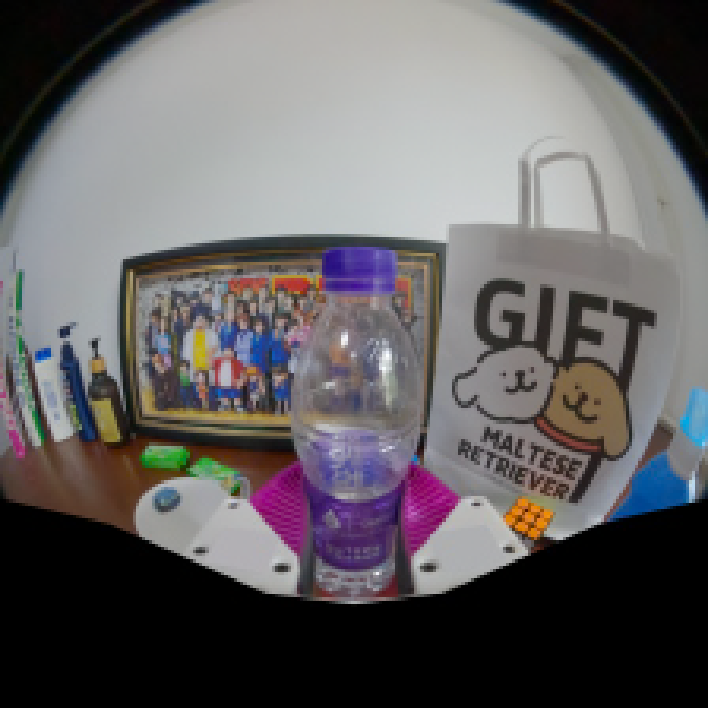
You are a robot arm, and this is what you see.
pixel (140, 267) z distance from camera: 37 cm
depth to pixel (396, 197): 44 cm
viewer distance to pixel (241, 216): 42 cm
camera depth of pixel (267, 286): 42 cm
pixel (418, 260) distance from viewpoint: 43 cm
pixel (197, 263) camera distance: 40 cm
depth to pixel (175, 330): 40 cm
